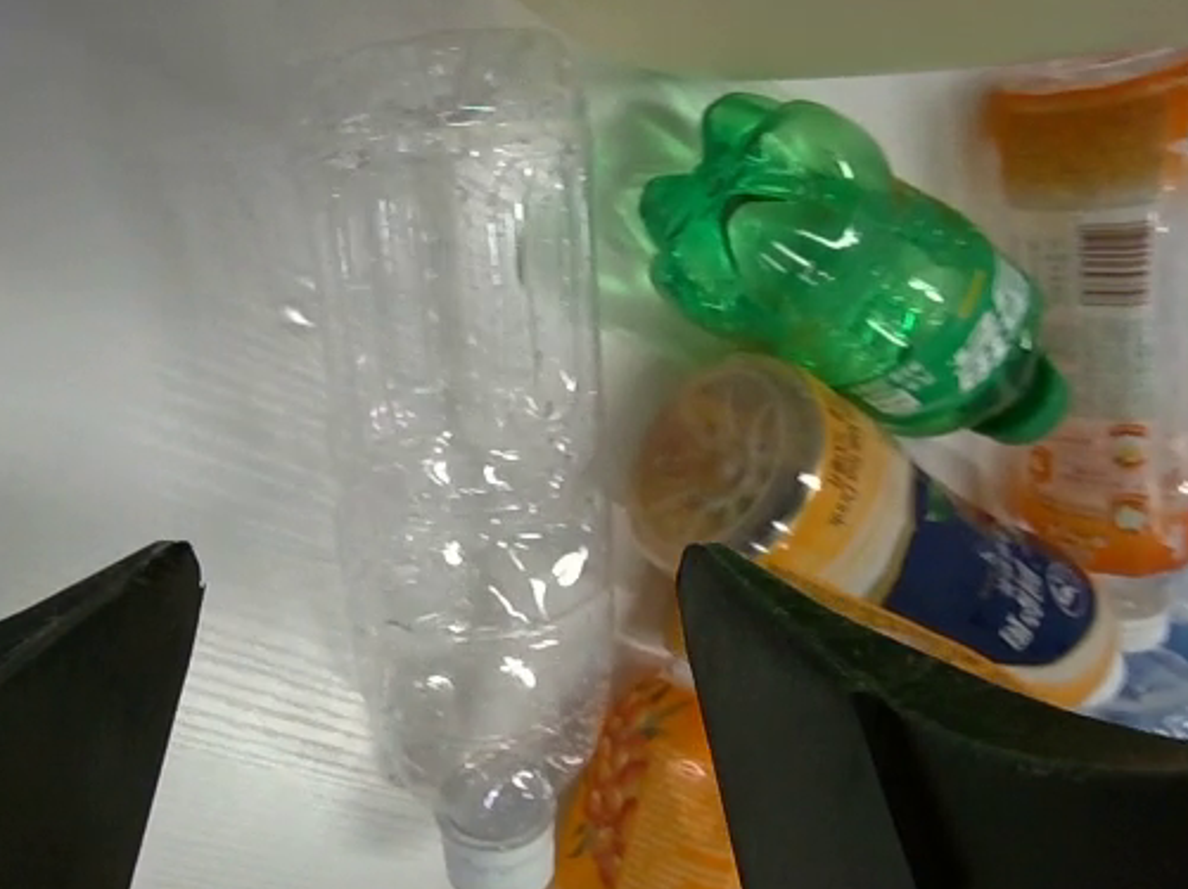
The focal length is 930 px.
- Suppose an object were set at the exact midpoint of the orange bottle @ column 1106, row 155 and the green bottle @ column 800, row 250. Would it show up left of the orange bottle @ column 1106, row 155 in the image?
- yes
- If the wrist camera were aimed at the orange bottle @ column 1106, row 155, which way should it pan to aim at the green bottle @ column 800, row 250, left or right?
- left
